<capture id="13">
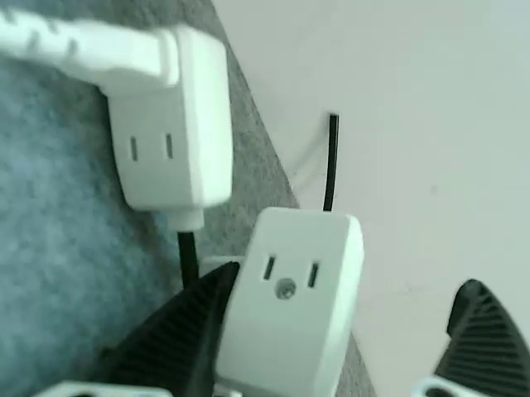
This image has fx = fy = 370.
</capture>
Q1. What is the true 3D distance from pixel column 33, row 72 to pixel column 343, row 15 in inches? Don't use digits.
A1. six inches

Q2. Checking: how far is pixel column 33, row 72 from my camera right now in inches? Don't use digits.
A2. three inches

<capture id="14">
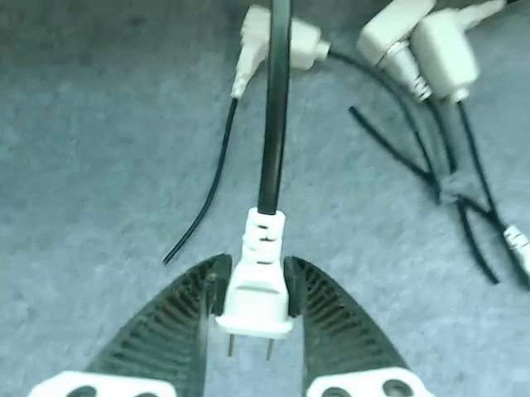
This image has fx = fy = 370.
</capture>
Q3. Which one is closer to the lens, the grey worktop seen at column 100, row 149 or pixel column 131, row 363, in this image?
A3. pixel column 131, row 363

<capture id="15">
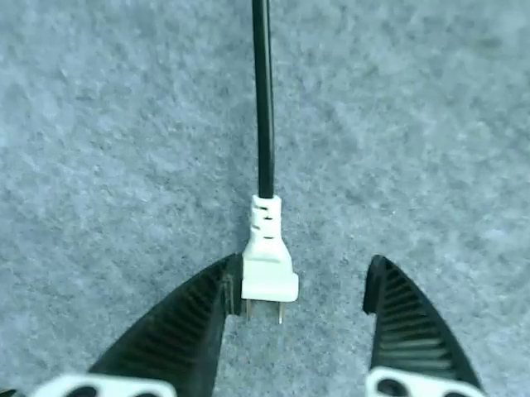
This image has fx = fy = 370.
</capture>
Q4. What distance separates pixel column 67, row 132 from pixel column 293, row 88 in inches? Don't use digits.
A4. three inches

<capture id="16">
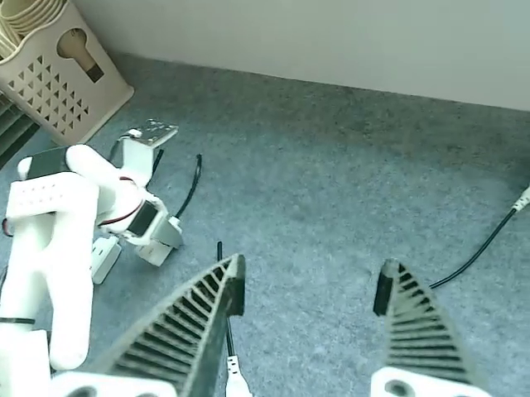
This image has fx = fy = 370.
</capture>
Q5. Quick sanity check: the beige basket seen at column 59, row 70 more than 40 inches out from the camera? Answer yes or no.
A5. no

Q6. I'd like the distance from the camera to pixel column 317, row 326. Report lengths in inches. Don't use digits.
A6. fourteen inches

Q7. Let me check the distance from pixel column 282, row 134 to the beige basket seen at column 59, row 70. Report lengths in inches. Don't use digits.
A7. twelve inches

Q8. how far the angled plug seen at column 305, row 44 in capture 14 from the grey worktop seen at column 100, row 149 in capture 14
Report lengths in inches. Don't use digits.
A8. six inches

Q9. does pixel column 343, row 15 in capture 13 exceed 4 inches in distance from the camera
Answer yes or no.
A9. yes

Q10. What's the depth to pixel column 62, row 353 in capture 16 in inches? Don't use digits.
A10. nine inches

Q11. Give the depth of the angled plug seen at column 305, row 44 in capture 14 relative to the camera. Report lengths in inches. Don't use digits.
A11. ten inches

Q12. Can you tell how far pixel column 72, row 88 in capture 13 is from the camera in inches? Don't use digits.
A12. four inches

